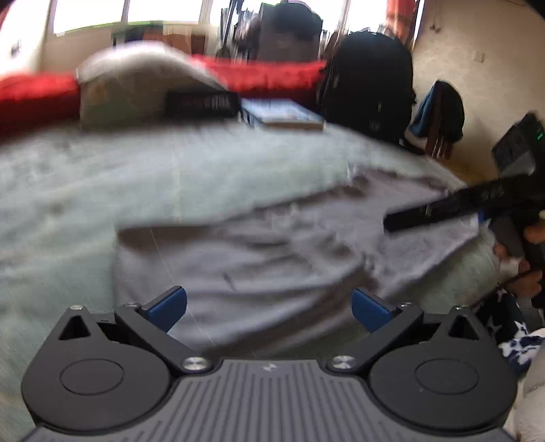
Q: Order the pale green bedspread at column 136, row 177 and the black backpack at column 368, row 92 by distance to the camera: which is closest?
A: The pale green bedspread is the nearer one.
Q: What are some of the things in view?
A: A bed, grey garment, pillow, black bag, book and robot grippers
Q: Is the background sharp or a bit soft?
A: A bit soft
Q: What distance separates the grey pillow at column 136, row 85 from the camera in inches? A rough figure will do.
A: Close to 20 inches.
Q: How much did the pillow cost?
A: Can't tell from the photo
